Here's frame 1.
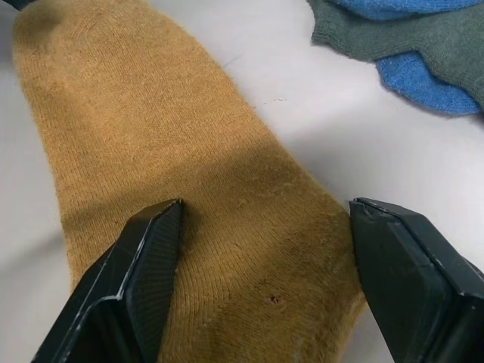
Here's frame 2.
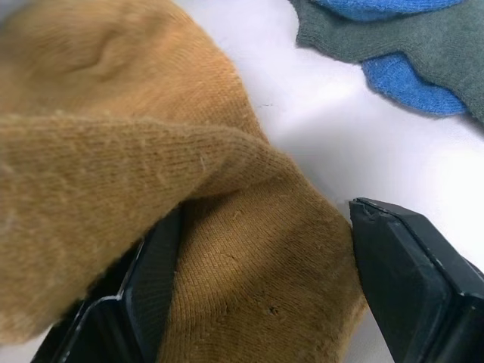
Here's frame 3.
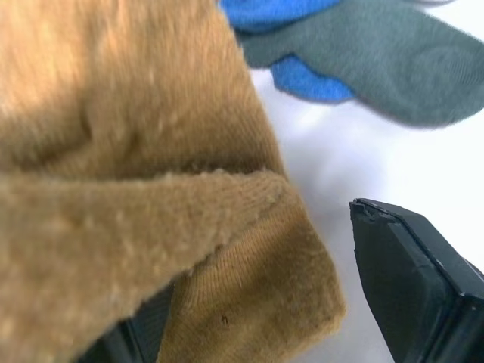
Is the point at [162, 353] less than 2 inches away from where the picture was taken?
Nope

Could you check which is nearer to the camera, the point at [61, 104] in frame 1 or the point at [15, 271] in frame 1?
point at [15, 271] in frame 1

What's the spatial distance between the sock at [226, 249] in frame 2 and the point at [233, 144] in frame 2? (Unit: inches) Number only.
1.3

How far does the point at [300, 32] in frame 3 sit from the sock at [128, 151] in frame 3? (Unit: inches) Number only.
4.7

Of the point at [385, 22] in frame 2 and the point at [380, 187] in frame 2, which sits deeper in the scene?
point at [385, 22] in frame 2

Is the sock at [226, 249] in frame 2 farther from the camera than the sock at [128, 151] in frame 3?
Yep

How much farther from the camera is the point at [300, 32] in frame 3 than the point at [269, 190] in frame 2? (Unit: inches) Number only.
2.1

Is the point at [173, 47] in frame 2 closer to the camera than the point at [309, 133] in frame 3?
Yep

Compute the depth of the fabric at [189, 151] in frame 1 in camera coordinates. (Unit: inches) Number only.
4.3

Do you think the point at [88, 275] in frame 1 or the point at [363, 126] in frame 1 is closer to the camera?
point at [88, 275] in frame 1

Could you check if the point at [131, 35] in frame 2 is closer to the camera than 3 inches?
Nope

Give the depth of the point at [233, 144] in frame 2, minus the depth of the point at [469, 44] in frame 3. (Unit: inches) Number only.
-3.0

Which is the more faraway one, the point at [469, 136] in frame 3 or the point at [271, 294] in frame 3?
point at [469, 136] in frame 3

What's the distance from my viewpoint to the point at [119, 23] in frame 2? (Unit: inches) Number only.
4.7

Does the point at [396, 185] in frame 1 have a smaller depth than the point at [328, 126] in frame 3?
Yep

